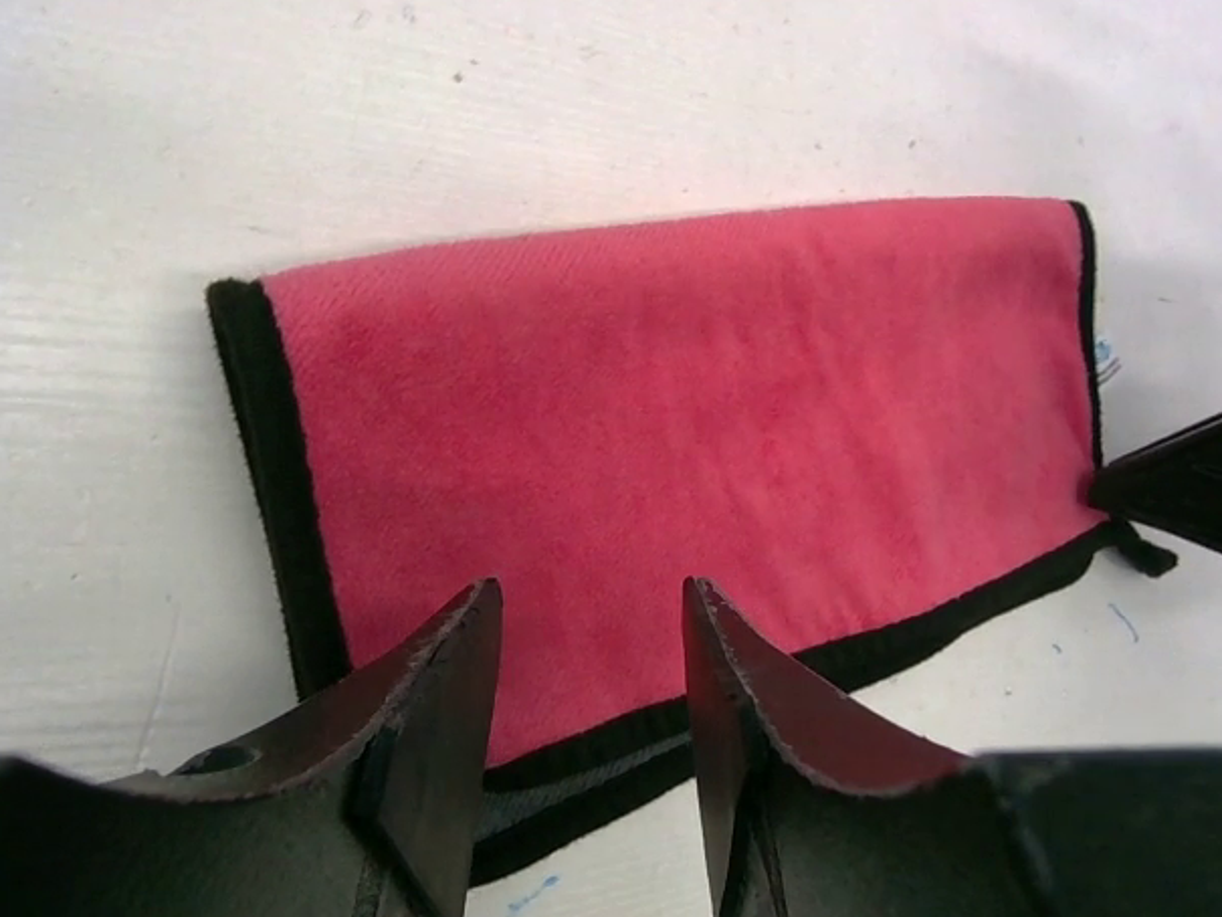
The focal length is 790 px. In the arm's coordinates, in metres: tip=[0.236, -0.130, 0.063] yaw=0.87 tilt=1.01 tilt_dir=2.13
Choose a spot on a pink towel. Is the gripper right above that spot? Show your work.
Pink towel: at (823, 409)
Spot straight below the gripper: (515, 578)
Gap right in the picture ≈ 0.099 m
Gap up in the picture ≈ 0.049 m
Picture right, in the arm's axes = (cos(yaw), sin(yaw)) = (cos(0.87), sin(0.87)) = (0.645, 0.764)
Picture up, in the arm's axes = (-sin(yaw), cos(yaw)) = (-0.764, 0.645)
Move = gap right * picture right + gap up * picture up = 0.099 * (0.645, 0.764) + 0.049 * (-0.764, 0.645) = (0.026, 0.107) m
Target = tip + move = (0.236, -0.130) + (0.026, 0.107) = (0.262, -0.023) m
Distance to move = sqrt(0.026^2 + 0.107^2) = 0.110 m
Lined up (within 0.02 m)? 0.110 >= 0.02, so no
